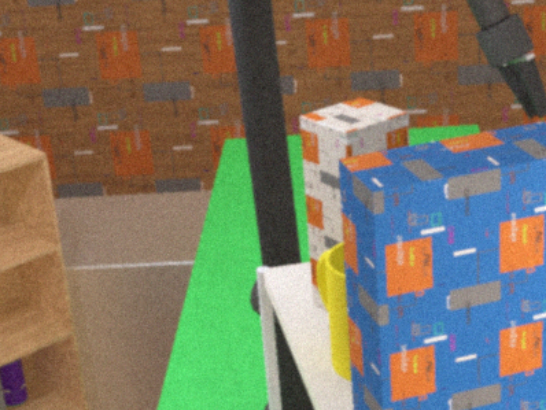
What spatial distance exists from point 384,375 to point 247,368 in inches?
28.53

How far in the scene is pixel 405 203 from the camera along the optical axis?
2.663 ft

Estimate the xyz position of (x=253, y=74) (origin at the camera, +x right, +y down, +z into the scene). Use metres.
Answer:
(-0.021, -0.134, 1.218)

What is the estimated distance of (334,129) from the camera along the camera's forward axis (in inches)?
40.49

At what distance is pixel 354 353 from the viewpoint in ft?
2.999

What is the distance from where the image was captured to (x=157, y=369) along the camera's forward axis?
8.349 feet

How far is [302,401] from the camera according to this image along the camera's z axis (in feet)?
4.535

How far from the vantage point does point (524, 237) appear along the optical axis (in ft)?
2.789

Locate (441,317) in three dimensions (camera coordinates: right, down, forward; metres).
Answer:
(0.121, 0.081, 0.854)

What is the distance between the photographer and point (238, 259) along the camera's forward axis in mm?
1879

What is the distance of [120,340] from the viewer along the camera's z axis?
2.521m

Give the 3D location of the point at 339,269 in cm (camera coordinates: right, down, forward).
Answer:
(5.8, 5.6, 103.1)

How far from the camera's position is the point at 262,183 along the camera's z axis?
127.0 centimetres
